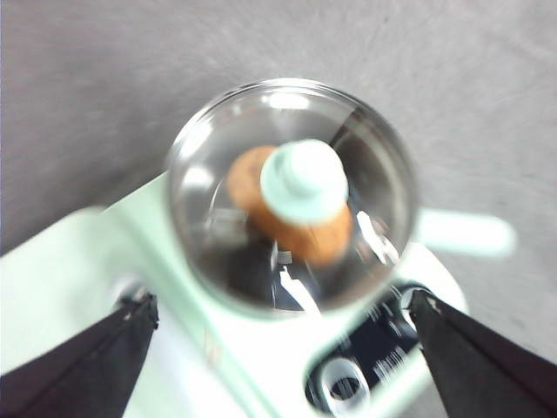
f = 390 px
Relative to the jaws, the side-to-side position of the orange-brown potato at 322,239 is 22 millimetres to the right.
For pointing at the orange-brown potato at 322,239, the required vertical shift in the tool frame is down.
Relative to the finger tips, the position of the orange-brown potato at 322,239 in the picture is higher.
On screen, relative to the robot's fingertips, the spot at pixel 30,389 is lower.
